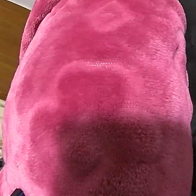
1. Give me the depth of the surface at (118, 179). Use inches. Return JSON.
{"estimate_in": 2.6}
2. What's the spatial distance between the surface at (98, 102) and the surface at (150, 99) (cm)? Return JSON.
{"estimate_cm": 2.3}
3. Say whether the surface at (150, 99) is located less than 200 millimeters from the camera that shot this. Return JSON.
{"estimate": true}
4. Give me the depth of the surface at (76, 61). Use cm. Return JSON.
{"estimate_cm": 9.2}
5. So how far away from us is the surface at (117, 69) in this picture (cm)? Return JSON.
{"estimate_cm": 8.5}
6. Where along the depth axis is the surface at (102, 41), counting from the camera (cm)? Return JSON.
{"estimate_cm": 9.3}
